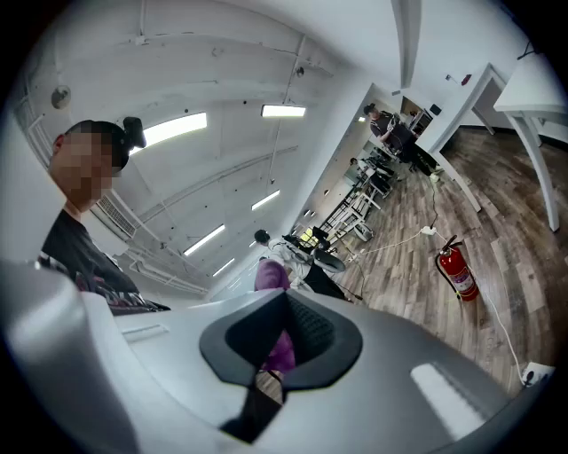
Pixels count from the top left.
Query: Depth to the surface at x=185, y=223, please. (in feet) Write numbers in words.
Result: ten feet
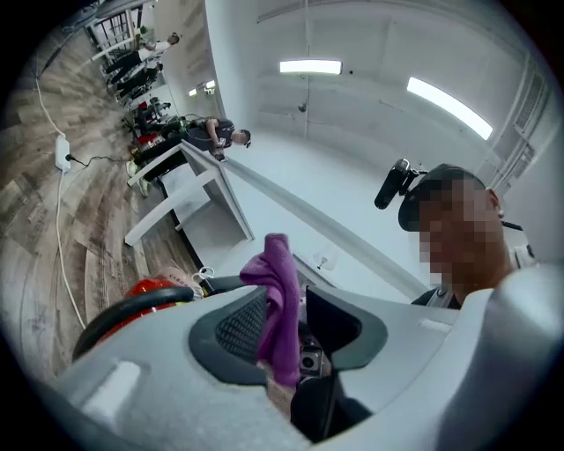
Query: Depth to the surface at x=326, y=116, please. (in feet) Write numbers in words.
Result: seven feet
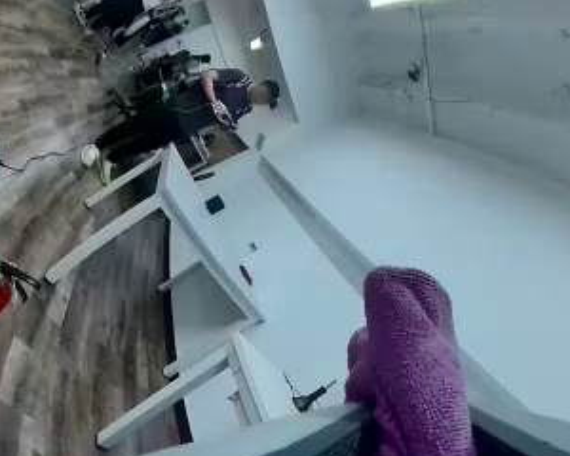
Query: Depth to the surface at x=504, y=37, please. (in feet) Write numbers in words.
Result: five feet
